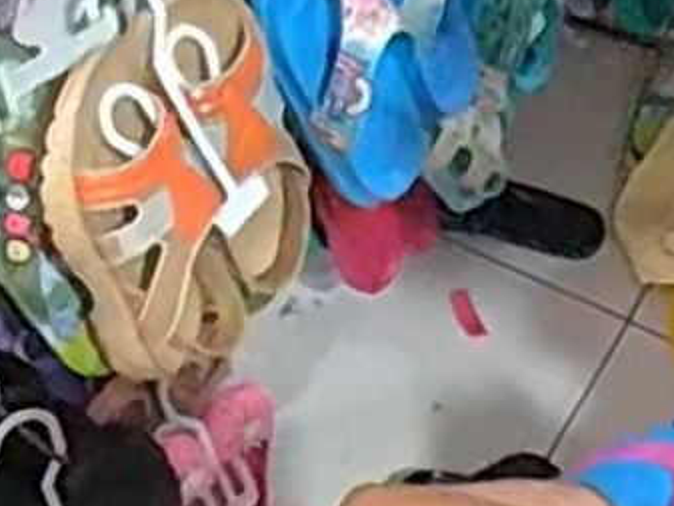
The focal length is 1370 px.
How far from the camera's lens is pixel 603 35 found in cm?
153.8

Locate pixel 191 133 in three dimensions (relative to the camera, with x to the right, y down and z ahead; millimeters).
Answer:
(-77, -63, 713)

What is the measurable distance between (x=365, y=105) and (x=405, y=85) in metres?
0.047

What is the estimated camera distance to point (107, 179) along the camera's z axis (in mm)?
673

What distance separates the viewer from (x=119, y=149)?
0.691 meters

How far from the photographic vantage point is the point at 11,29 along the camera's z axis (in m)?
0.694

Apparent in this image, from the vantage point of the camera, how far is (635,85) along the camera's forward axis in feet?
5.016

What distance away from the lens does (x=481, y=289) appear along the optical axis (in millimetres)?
1391

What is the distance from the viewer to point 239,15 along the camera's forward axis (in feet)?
2.417

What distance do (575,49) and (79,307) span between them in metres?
0.920

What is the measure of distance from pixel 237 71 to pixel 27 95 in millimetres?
114

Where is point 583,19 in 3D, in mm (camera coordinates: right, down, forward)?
(256, -246, 1461)

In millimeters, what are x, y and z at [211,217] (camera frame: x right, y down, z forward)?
(-66, -19, 712)

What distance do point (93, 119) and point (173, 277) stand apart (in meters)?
0.095

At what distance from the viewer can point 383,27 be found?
31.48 inches

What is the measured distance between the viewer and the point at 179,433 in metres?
0.926

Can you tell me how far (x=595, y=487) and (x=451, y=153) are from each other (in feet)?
2.738

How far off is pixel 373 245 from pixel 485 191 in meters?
0.106
